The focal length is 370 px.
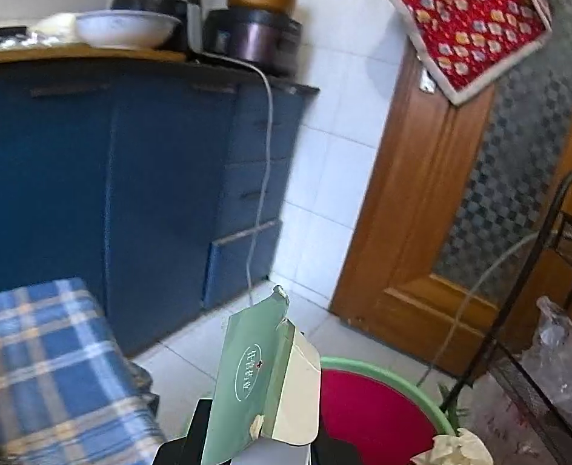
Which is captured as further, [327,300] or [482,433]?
[327,300]

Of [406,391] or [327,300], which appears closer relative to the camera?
[406,391]

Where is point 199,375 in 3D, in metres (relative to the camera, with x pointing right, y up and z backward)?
(-0.245, -0.397, -0.972)

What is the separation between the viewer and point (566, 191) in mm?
402

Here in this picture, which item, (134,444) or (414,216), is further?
(414,216)

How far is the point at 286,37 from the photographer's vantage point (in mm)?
1034

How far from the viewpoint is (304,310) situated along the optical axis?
139.0 cm

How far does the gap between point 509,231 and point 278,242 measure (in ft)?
2.81

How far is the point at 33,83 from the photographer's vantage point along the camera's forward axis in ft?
1.52

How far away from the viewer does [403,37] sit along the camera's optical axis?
41.52 inches

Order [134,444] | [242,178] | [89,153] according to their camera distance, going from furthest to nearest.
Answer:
[242,178]
[89,153]
[134,444]

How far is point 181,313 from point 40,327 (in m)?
0.85

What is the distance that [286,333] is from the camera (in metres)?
0.09

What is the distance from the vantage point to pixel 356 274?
1279 mm

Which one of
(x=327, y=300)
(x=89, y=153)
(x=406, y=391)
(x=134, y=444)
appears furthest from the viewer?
(x=327, y=300)

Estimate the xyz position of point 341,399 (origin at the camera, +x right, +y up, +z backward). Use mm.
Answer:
(61, -174, -362)

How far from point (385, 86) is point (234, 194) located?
1.981 ft

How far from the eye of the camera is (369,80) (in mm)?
1152

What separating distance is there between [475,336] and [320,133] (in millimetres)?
862

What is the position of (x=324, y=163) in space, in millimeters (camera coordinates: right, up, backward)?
(136, 247, -1306)

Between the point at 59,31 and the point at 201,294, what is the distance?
0.88 m

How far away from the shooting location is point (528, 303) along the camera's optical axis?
1.00 m

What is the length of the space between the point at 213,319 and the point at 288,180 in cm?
57.3
